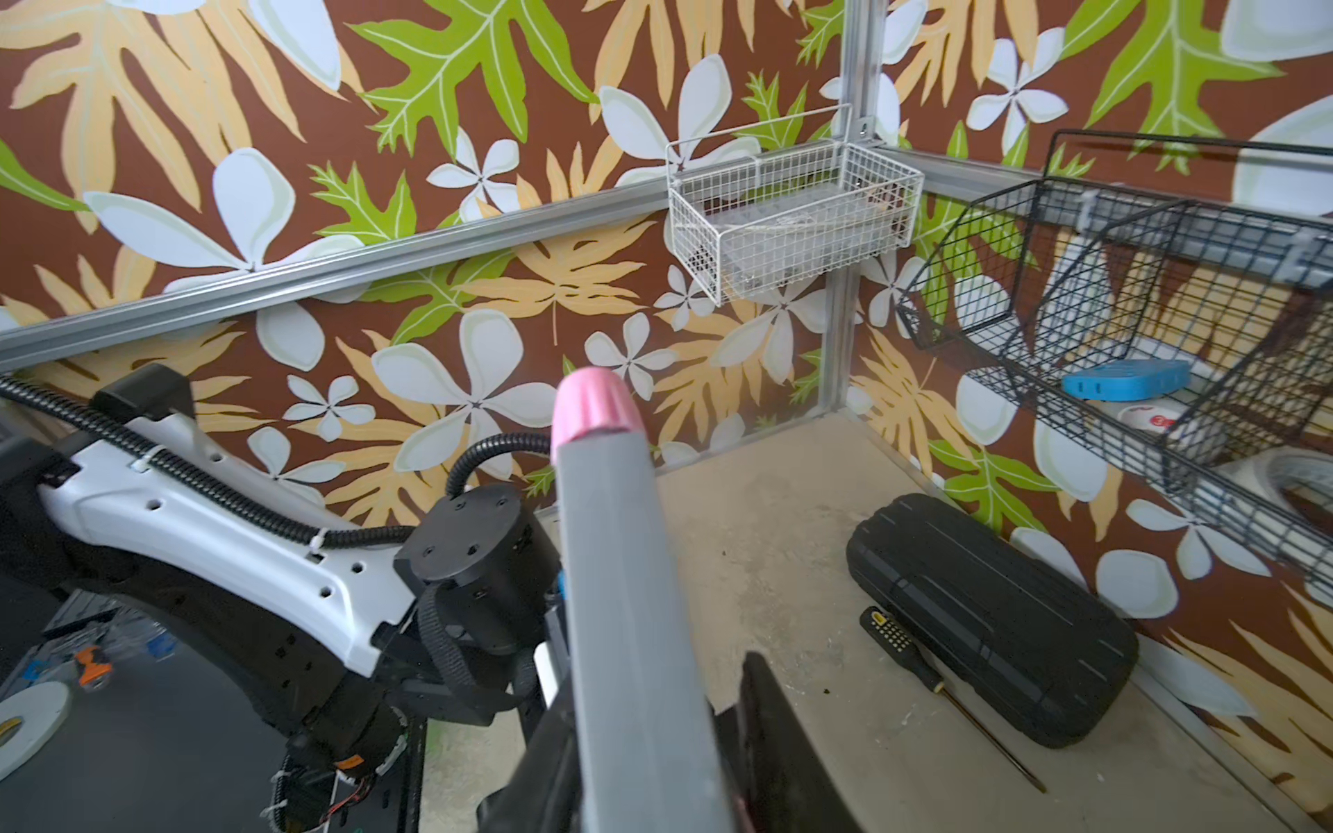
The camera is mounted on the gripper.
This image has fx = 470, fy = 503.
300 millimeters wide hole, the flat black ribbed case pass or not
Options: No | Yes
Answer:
Yes
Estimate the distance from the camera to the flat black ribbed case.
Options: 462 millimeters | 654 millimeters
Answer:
462 millimeters
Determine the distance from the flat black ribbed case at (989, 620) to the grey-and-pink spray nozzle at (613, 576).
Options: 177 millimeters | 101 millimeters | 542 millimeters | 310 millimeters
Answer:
542 millimeters
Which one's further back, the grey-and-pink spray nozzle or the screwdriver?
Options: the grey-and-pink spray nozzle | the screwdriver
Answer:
the screwdriver
